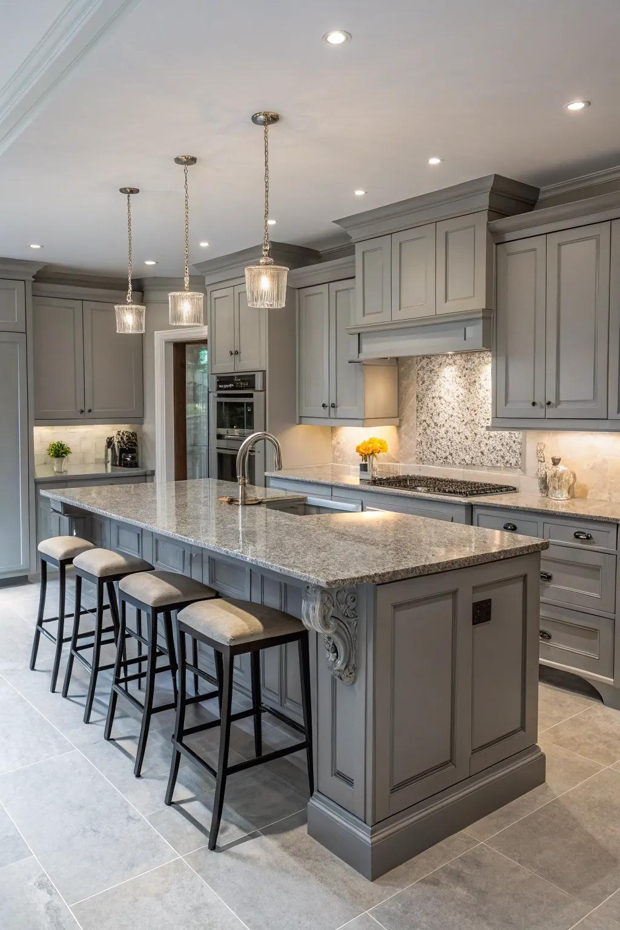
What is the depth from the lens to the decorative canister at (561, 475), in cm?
395.7
